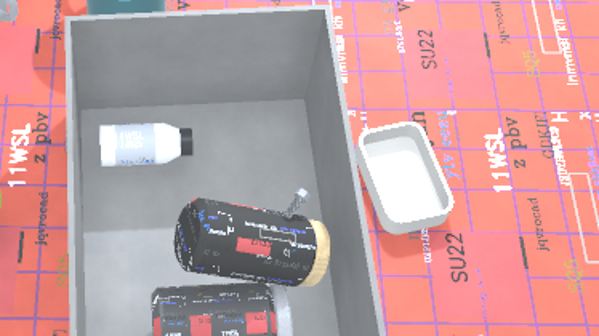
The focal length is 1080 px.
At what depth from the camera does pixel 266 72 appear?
1.157 m

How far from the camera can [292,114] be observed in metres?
1.203

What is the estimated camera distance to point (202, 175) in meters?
1.155

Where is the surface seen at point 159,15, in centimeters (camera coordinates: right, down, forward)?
(-13.6, -14.9, 104.4)

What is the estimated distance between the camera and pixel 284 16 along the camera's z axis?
3.514ft

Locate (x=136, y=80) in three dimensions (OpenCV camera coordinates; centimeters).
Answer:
(-17.2, -9.2, 113.9)

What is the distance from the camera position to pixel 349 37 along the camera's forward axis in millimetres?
1265

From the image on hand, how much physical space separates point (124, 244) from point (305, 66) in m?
0.268

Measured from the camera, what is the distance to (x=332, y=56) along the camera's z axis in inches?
41.11

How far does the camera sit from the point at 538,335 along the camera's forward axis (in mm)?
1118

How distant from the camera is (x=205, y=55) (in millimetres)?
1113

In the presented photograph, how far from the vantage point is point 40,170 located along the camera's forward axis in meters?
1.138

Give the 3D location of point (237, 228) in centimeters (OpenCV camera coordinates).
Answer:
(-5.5, 5.4, 97.5)
